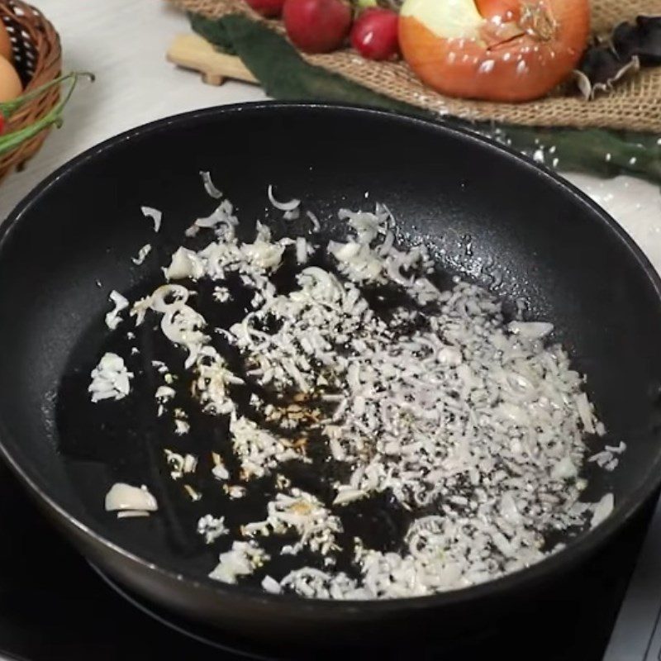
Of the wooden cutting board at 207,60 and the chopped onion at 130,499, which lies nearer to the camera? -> The chopped onion is the nearer one.
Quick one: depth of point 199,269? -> 661 millimeters, roughly.
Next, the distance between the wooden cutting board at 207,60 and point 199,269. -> 161 millimeters or so.
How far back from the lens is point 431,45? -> Maybe 720 millimeters.
